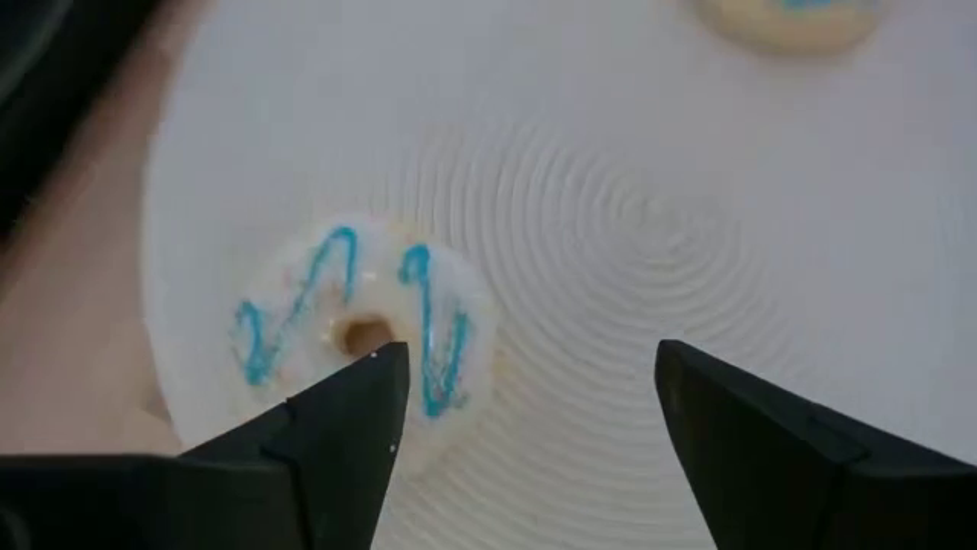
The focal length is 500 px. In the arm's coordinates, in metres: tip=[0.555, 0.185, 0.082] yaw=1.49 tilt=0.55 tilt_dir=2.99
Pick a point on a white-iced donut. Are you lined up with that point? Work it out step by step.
White-iced donut: at (354, 324)
Going straight down, the gripper lands at: (514, 372)
Error right in the picture ~ -0.050 m
Error up in the picture ~ 0.014 m
Picture right, in the arm's axes = (cos(yaw), sin(yaw)) = (cos(1.49), sin(1.49)) = (0.081, 0.997)
Picture up, in the arm's axes = (-sin(yaw), cos(yaw)) = (-0.997, 0.081)
Move = error right * picture right + error up * picture up = -0.050 * (0.081, 0.997) + 0.014 * (-0.997, 0.081) = (-0.018, -0.049) m
New position = tip + move = (0.555, 0.185) + (-0.018, -0.049) = (0.537, 0.136) m
Length of the move = sqrt((-0.018)**2 + (-0.049)**2) = 0.052 m
Lined up (within 0.02 m)? 0.052 >= 0.02, so no
